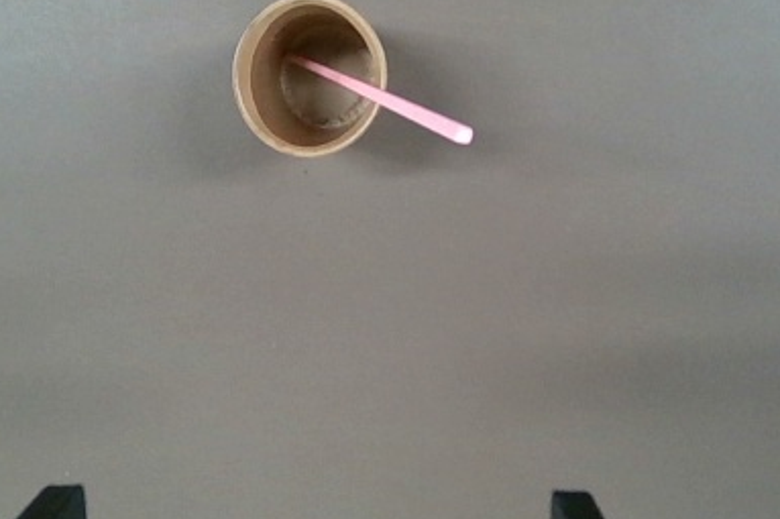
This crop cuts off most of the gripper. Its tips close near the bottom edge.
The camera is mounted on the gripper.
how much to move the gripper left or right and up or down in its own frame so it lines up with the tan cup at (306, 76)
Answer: 33 mm to the left / 113 mm up
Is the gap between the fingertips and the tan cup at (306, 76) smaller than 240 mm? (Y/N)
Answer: N
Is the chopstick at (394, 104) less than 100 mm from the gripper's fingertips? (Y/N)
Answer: N
